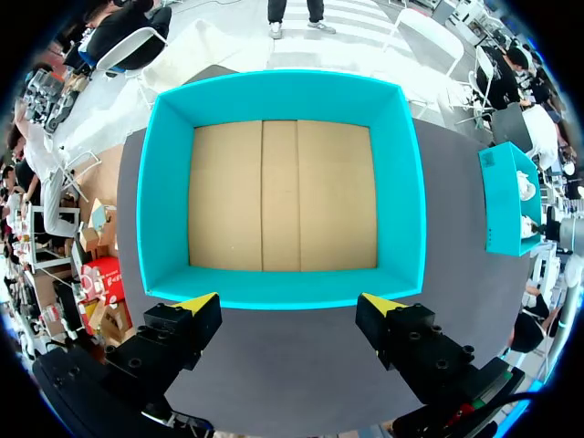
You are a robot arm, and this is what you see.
The range from the camera to the empty box seen at (165, 182) is 256 mm.
In this photo, of the point at (353, 240) and the point at (163, 164), the one closer to the camera is the point at (163, 164).
The point at (242, 61) has a depth from the camera of 353 mm.
Of the point at (272, 276) and the point at (311, 60), the camera is farther from the point at (311, 60).
Judging by eye, the point at (299, 270) is 332 mm from the camera.
The empty box seen at (165, 182) and the point at (163, 164) sit about 30 mm from each other.
A string stretched from the point at (248, 345) to the point at (242, 61) would measure 670 mm.
